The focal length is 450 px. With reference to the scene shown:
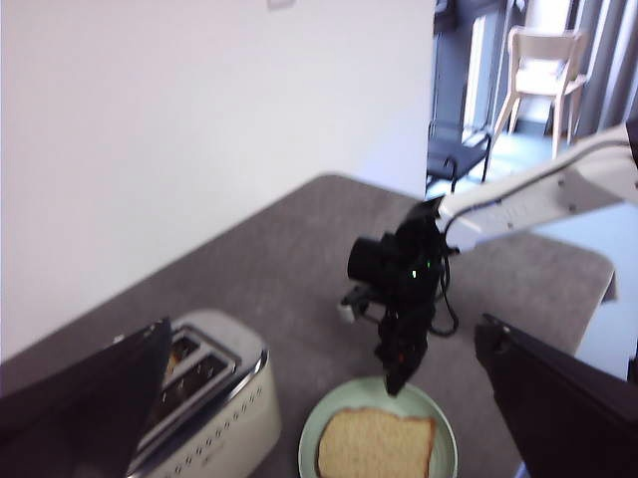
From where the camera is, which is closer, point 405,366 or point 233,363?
point 233,363

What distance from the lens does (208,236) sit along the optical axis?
1101mm

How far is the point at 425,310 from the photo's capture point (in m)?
0.583

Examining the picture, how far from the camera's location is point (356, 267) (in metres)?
0.589

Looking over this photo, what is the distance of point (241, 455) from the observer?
554 mm

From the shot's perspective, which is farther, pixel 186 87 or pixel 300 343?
pixel 186 87

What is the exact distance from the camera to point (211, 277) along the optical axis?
3.195 feet

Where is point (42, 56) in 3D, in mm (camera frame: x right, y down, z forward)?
(-442, -286, 705)

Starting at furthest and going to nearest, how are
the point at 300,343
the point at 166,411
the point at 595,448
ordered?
the point at 300,343 → the point at 166,411 → the point at 595,448

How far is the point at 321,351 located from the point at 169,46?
0.635 m

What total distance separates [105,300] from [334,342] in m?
0.494

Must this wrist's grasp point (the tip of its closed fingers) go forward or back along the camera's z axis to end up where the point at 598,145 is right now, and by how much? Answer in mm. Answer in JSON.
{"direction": "forward", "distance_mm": 329}

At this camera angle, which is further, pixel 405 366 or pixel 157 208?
pixel 157 208

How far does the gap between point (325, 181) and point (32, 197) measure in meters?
0.738

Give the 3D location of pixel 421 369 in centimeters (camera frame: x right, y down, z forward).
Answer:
(15.4, 21.3, 73.9)

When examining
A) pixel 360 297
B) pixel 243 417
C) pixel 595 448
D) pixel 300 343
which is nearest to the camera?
pixel 595 448

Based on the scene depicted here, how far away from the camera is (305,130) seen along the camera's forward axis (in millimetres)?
1245

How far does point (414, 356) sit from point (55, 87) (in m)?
0.699

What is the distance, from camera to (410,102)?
164.5cm

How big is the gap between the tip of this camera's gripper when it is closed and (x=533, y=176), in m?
0.438

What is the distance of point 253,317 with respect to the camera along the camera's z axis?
2.832 feet

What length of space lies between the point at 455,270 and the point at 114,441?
2.934 feet

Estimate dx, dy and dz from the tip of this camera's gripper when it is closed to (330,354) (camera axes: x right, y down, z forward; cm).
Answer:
(0.6, 16.8, 65.7)

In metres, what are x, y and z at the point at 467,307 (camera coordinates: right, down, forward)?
(0.262, 0.127, 0.846)

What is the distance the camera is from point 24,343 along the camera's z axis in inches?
33.02

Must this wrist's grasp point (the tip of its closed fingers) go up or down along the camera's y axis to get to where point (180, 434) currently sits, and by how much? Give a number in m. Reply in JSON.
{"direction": "down", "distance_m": 0.172}

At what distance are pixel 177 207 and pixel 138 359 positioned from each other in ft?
3.107
